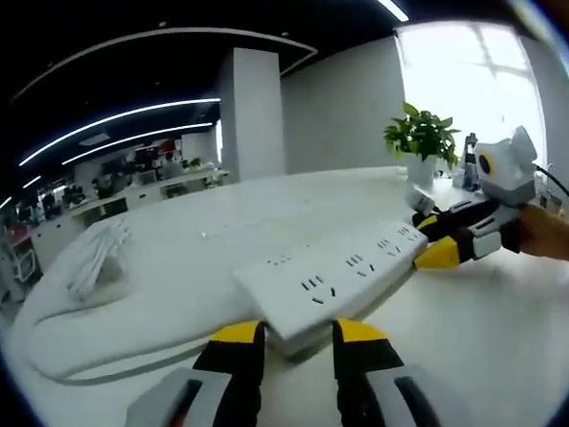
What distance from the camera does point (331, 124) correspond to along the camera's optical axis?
112.86 inches

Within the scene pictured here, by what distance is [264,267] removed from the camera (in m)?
0.141

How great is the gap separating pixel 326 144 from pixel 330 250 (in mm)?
3163

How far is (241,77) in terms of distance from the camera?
2240 millimetres

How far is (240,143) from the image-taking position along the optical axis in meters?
2.448

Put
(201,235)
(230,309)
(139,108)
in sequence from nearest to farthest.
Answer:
1. (230,309)
2. (201,235)
3. (139,108)

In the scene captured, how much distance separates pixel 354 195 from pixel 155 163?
415.0 centimetres

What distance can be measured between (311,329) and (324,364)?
0.027m

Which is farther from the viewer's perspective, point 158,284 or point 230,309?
point 158,284

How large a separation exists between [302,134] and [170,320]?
3.680 m

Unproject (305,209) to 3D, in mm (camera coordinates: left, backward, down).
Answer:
(-41, -408, -9)

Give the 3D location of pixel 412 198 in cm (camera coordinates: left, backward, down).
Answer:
(-21.4, -29.3, -2.9)

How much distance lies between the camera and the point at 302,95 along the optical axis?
10.569 feet

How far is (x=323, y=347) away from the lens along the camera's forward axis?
0.342ft

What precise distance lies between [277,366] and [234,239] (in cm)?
21.1

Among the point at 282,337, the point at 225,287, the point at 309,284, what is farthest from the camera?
the point at 225,287

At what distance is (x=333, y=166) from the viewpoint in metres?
3.048

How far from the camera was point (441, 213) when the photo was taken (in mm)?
204

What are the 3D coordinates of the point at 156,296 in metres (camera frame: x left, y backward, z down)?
(0.130, -0.162, 0.080)

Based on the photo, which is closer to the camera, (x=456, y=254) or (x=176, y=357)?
(x=176, y=357)

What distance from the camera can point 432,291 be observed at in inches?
5.38

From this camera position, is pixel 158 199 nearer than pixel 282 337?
No

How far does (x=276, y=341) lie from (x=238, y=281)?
0.049 metres
